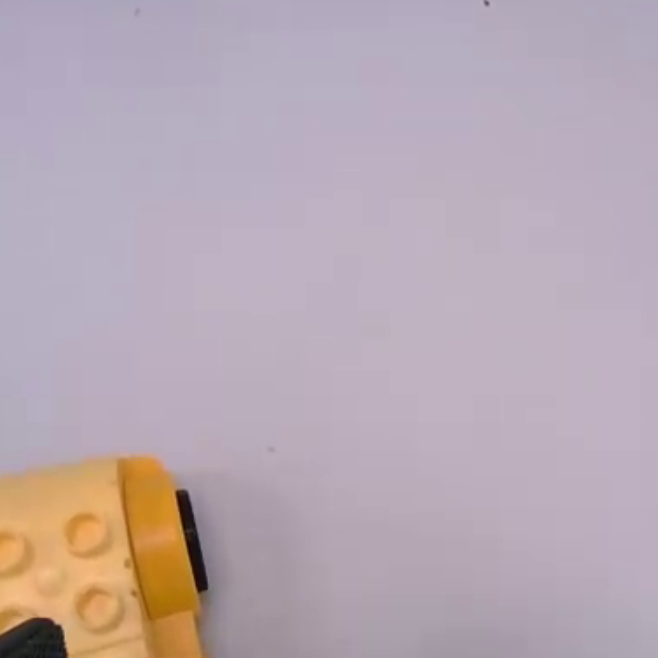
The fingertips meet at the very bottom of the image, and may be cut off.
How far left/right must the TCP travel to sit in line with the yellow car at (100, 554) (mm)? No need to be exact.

Left: 62 millimeters.

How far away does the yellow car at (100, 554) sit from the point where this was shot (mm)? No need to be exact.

144 millimeters.

